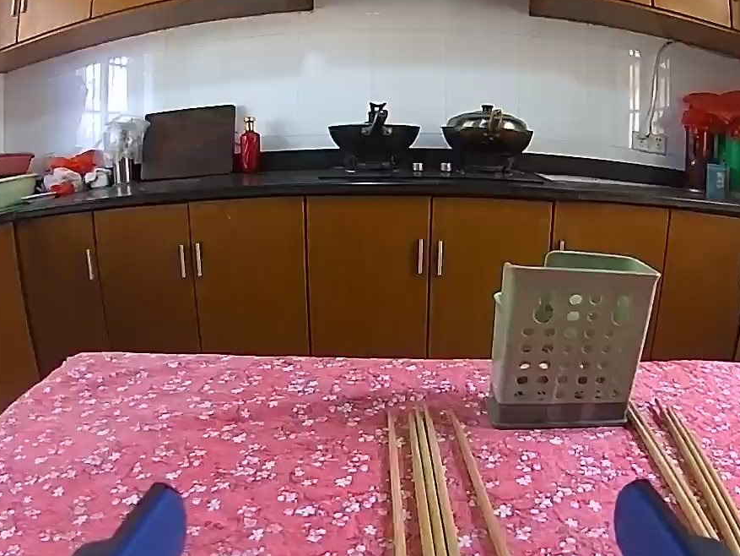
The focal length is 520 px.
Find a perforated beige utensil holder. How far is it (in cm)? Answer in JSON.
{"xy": [572, 321], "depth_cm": 40.5}
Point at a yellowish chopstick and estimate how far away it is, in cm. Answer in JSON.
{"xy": [436, 458], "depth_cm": 38.7}
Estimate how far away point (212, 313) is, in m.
1.63
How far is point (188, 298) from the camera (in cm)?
161.4
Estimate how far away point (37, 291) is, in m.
1.60
